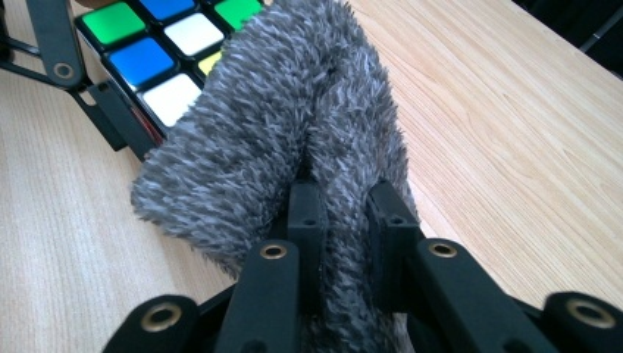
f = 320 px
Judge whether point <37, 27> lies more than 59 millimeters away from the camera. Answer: yes
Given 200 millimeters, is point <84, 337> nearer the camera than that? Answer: yes
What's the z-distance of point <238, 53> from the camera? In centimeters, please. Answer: It's 8.7 centimeters away.
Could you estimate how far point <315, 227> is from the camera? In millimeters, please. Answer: I'd say 74 millimeters.
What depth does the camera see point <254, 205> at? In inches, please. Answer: Maybe 3.3 inches.
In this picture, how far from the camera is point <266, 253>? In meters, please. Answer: The depth is 0.069 meters.
